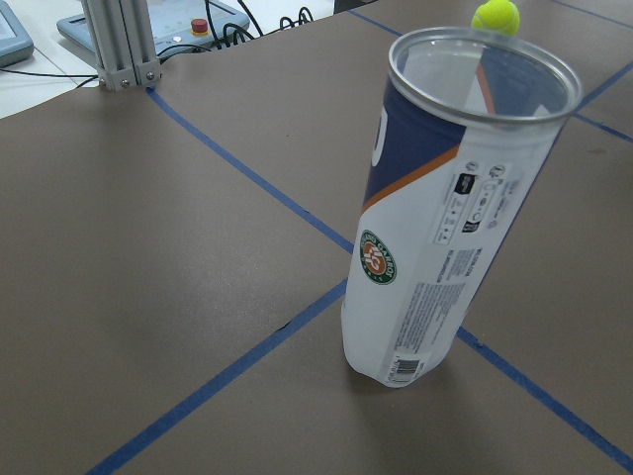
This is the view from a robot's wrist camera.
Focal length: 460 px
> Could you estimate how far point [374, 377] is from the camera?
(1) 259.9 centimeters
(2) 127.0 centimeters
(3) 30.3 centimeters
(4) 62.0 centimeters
(3) 30.3 centimeters
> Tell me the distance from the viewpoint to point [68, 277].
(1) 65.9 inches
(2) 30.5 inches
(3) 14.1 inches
(3) 14.1 inches
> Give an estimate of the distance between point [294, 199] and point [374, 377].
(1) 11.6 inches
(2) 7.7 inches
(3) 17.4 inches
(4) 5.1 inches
(2) 7.7 inches
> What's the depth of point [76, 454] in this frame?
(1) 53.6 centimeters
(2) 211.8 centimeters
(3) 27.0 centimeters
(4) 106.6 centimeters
(3) 27.0 centimeters
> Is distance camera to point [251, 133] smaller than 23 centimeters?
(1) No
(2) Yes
(1) No
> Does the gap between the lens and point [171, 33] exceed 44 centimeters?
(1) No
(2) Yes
(2) Yes
